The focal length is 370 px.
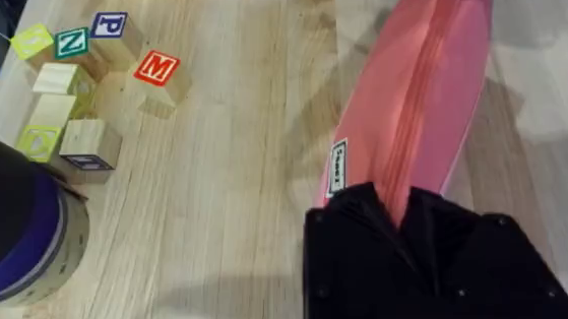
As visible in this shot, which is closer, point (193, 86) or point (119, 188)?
point (119, 188)

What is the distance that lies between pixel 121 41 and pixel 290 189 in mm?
195

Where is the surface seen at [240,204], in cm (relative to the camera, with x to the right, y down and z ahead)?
(-3.3, 3.4, 28.0)

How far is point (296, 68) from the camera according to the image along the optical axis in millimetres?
327

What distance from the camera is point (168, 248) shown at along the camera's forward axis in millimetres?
271

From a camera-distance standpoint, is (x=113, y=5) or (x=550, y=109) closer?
(x=550, y=109)

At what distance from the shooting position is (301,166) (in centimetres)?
28.9

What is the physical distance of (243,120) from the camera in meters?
0.311

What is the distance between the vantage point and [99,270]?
0.885 ft

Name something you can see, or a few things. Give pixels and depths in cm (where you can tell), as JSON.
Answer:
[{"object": "bag", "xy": [432, 90]}, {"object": "blocks", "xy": [75, 90], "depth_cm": 31.0}]

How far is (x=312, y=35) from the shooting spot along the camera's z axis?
342mm

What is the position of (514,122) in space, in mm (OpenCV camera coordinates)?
(182, -29, 287)

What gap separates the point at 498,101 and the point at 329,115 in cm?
13.7

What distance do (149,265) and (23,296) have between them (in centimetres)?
8.0

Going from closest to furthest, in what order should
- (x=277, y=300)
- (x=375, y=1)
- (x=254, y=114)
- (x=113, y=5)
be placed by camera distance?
(x=277, y=300) < (x=254, y=114) < (x=375, y=1) < (x=113, y=5)

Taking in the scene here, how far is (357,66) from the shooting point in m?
0.323

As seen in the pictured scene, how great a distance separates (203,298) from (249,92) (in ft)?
0.552

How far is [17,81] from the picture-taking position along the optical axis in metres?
0.349
